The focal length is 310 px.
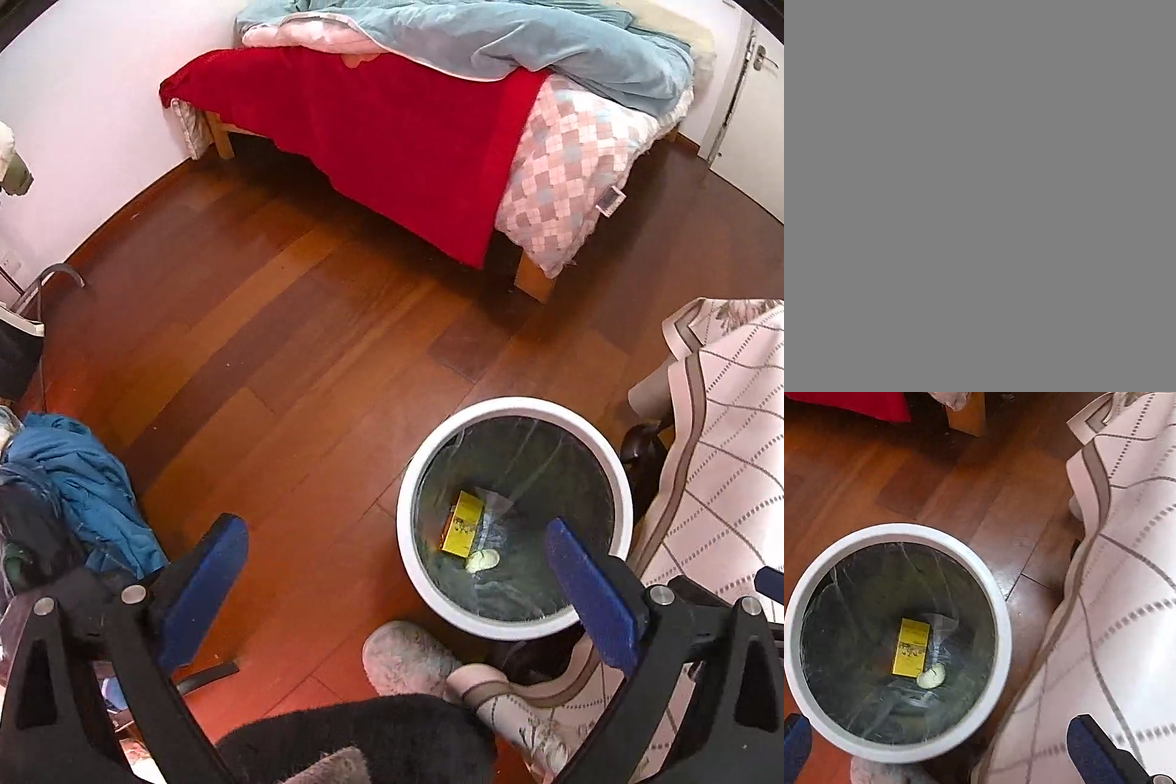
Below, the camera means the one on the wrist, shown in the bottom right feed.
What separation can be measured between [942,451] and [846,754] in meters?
0.702

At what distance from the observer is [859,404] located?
0.603 metres

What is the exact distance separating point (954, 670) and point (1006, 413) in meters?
0.653

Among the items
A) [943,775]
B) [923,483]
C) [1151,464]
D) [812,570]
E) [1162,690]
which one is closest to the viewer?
[1162,690]

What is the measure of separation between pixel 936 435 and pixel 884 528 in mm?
501

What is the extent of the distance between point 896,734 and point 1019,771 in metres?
0.209

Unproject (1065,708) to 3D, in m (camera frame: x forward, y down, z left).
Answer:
(0.142, 0.059, -0.045)

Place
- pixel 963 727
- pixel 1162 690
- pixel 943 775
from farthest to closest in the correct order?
pixel 943 775 → pixel 963 727 → pixel 1162 690

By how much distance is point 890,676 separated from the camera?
493mm

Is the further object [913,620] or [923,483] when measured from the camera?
[923,483]

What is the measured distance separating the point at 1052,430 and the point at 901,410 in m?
0.369

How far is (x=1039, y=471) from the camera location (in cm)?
65.8

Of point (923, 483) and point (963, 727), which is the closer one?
point (963, 727)

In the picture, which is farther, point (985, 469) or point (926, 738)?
point (985, 469)

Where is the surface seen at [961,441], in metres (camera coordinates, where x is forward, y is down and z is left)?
(0.688, -0.361, 0.034)

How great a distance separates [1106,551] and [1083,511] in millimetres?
133

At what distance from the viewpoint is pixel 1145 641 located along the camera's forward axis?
0.122m

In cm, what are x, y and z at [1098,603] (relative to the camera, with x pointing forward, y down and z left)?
(18.9, 0.8, -7.7)

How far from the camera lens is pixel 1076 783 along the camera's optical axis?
0.346 feet

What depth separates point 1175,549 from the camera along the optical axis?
0.134 meters

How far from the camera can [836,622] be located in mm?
362

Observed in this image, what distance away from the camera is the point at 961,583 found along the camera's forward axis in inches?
14.35

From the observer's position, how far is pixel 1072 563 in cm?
31.9
